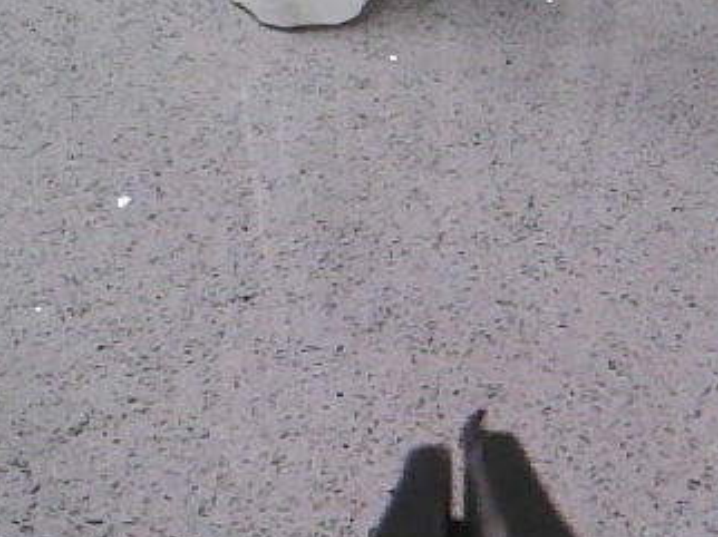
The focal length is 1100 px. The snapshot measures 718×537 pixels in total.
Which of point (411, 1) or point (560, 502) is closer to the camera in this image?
point (560, 502)

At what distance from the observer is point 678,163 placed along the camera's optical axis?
1.323 feet

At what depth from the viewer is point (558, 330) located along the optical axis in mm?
345

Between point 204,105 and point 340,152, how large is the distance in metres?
0.06

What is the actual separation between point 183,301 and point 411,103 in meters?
0.13

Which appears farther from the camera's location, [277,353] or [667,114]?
[667,114]

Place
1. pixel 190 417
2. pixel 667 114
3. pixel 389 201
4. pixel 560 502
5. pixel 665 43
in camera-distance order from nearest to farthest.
pixel 560 502
pixel 190 417
pixel 389 201
pixel 667 114
pixel 665 43

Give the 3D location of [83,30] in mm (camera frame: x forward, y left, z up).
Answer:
(474, 116, 101)

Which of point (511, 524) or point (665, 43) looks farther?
point (665, 43)

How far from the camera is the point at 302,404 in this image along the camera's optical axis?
0.33m

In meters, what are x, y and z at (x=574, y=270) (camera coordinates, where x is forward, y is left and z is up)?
(0.364, -0.072, -0.001)

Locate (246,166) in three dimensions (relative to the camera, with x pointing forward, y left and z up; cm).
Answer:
(40.7, 4.1, 3.8)

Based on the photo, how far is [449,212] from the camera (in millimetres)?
387

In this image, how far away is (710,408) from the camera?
322 millimetres

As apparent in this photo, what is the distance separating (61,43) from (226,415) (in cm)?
21.4

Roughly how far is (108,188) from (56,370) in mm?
84

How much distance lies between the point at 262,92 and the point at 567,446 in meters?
0.20

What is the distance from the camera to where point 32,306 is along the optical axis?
360mm

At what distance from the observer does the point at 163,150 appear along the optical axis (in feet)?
1.36

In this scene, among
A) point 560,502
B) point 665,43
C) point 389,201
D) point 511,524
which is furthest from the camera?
point 665,43

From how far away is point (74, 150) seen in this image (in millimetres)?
416

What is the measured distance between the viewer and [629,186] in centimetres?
39.5
